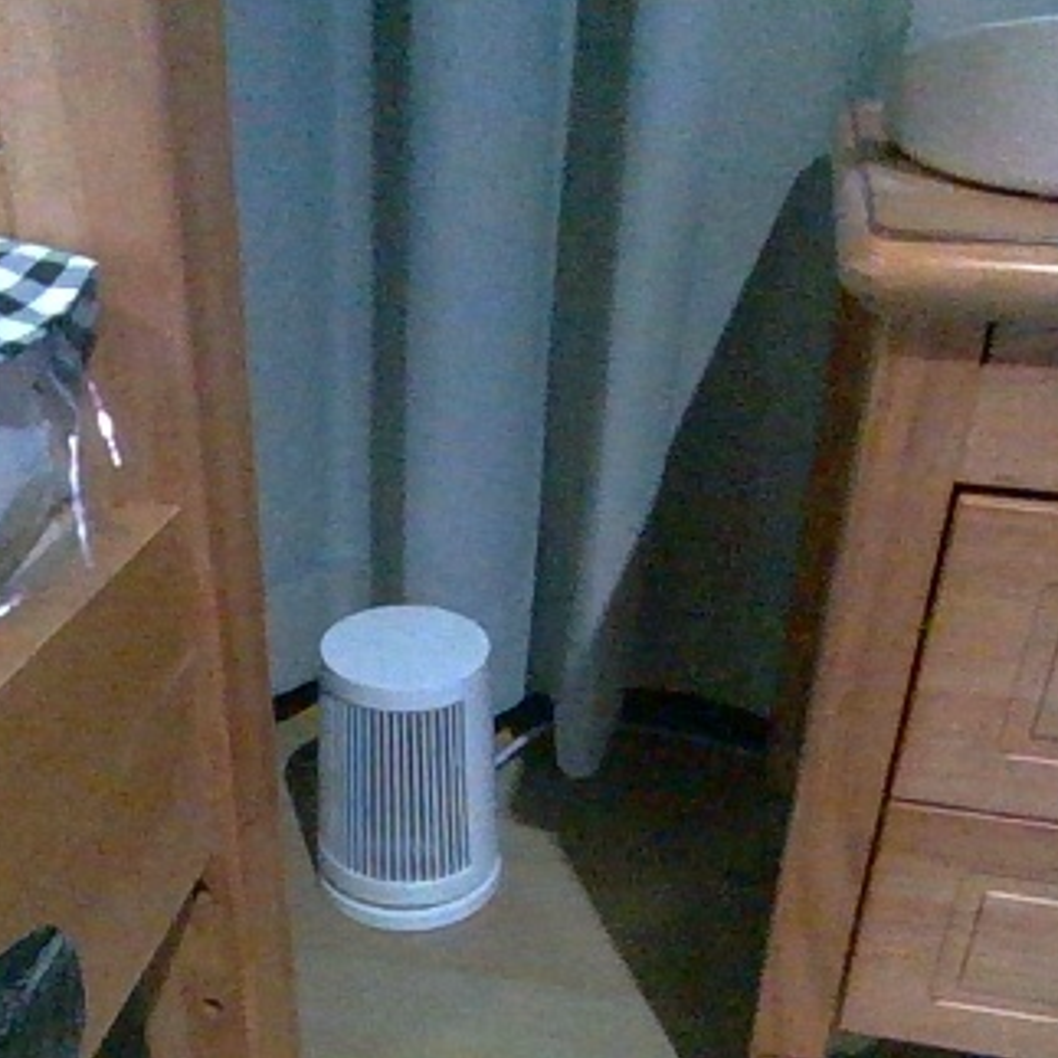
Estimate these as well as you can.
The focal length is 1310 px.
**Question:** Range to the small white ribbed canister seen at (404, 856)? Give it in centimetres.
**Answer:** That's 87.2 cm.

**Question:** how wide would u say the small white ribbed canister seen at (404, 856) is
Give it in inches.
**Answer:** Approximately 4.5 in.

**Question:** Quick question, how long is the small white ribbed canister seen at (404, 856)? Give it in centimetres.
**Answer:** Roughly 21.7 cm at its longest.

